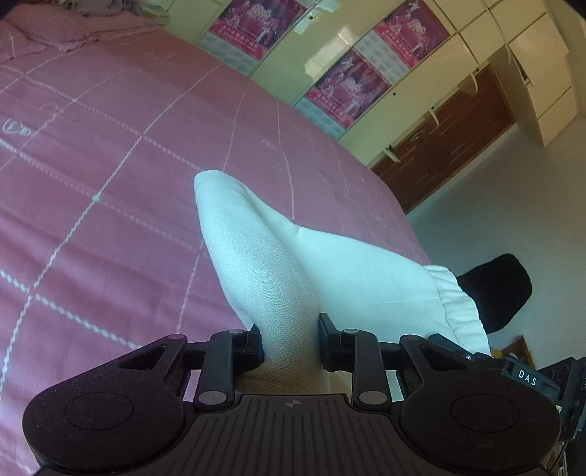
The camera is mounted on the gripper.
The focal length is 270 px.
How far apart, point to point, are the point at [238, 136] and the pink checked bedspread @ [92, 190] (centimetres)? 37.5
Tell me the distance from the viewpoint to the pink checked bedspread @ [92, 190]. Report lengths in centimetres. 25.4
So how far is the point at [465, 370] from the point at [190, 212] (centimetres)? 35.1
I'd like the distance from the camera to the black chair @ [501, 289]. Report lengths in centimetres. 178.2
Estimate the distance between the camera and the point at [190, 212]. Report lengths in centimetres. 34.7
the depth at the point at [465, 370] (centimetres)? 6.4
